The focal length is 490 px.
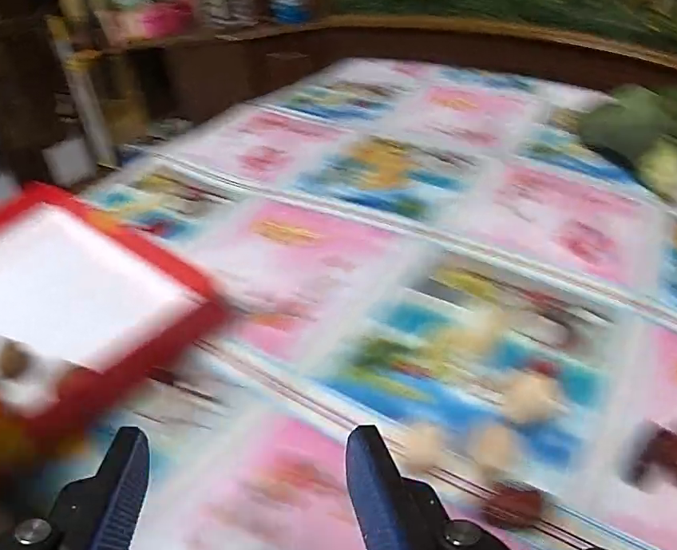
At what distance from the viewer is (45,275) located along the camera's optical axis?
0.302 metres

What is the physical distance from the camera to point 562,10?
104.2cm

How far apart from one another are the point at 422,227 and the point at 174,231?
180mm

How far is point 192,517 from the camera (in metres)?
0.169

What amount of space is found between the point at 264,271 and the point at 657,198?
0.321 meters

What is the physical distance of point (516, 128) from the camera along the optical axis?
17.94 inches

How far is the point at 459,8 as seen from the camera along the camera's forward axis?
116.9 centimetres

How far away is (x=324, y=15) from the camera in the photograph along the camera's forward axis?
54.27 inches

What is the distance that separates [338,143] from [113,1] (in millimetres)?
1765

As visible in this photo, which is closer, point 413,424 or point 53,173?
point 413,424

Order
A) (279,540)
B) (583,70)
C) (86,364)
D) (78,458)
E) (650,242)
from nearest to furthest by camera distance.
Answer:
(279,540) < (78,458) < (86,364) < (650,242) < (583,70)

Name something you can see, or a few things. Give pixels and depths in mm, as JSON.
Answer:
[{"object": "tray", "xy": [203, 309], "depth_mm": 238}]

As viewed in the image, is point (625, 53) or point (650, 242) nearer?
point (650, 242)

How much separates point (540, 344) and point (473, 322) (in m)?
0.038

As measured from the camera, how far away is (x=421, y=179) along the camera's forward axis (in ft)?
1.255

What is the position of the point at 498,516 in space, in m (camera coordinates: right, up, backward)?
(0.063, -0.086, -0.160)

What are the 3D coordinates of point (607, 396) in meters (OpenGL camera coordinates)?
(0.129, -0.052, -0.201)

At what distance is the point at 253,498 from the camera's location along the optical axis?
17.6cm
